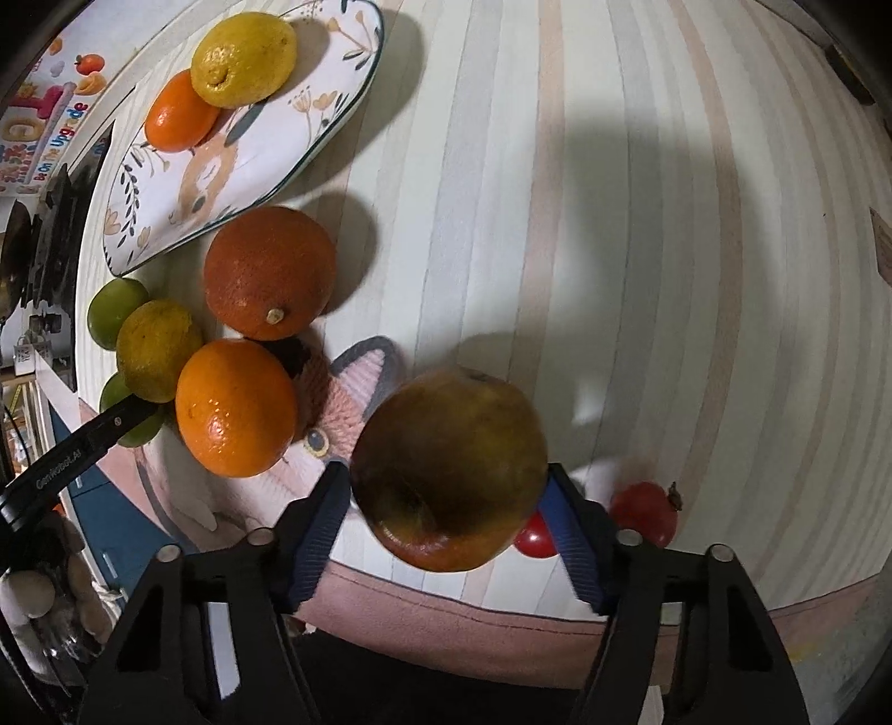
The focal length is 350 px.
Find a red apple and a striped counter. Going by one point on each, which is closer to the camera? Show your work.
Red apple: pixel (449, 469), depth ≈ 8.6 cm
Striped counter: pixel (669, 279), depth ≈ 11.1 cm
Comparison: 8.6 < 11.1
Closer: red apple
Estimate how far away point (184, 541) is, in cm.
21.8
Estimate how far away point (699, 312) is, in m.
0.109
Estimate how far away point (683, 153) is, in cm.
9.8
